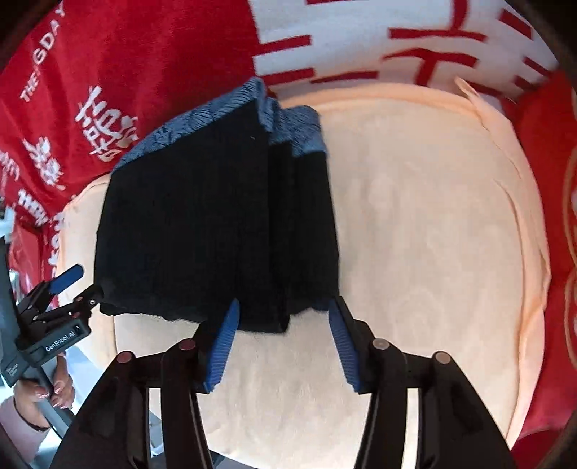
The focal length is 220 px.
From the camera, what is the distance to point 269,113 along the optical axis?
13.7 cm

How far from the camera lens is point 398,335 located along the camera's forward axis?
0.140 meters

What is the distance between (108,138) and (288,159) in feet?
0.990

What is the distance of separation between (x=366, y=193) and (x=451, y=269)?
0.092 metres

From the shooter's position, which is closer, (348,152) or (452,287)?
(452,287)

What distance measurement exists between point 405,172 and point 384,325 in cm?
12.2

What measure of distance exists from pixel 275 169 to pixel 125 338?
35.7 cm

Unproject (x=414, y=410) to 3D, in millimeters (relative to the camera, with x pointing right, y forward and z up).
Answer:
(115, 125, -141)

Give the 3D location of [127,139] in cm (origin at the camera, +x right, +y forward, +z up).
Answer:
(-23.5, 24.4, 16.3)

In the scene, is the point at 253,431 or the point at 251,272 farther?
the point at 253,431

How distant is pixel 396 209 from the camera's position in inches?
6.07

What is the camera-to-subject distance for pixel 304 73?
0.157 metres

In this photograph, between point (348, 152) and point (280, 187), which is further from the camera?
point (348, 152)

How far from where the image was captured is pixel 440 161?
0.468 feet

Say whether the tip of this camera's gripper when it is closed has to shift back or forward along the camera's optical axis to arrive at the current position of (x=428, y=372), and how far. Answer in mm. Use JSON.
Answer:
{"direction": "back", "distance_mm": 72}

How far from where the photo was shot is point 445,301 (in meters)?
0.130

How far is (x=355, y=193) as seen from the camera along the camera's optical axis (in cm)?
16.9

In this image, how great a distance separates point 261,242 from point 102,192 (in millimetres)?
469

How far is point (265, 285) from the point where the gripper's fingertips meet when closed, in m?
0.019

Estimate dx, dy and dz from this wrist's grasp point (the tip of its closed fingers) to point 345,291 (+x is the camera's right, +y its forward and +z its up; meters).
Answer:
(0.047, 0.030, 0.003)

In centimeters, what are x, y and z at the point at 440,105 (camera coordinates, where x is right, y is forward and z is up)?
(15.6, 14.1, 13.9)

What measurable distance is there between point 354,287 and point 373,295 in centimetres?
1.6

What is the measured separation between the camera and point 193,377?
6.0cm

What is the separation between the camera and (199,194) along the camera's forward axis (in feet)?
0.482

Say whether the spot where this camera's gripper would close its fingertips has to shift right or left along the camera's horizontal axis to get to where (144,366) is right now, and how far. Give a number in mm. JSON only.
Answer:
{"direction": "left", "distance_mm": 53}
